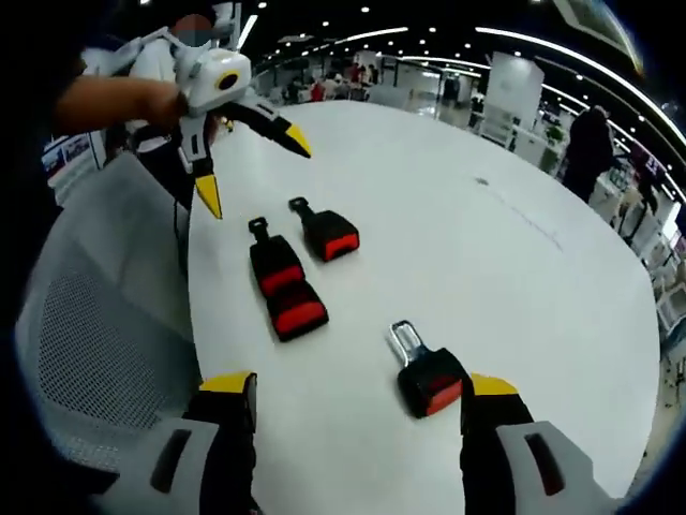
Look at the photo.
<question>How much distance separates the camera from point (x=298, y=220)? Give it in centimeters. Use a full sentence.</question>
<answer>The depth of point (x=298, y=220) is 33.5 centimeters.</answer>
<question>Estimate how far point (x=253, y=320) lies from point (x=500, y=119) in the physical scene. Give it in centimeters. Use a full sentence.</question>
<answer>Point (x=500, y=119) and point (x=253, y=320) are 384.7 centimeters apart.</answer>
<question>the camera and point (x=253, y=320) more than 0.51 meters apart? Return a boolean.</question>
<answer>false</answer>
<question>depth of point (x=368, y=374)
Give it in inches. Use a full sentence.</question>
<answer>Looking through the camera, point (x=368, y=374) is about 7.1 inches away.</answer>
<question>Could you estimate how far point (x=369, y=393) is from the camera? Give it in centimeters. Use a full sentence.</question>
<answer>Relative to the camera, point (x=369, y=393) sits at a depth of 17.0 centimeters.</answer>
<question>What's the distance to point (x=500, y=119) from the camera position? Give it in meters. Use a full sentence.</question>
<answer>The camera sees point (x=500, y=119) at a depth of 2.307 meters.</answer>
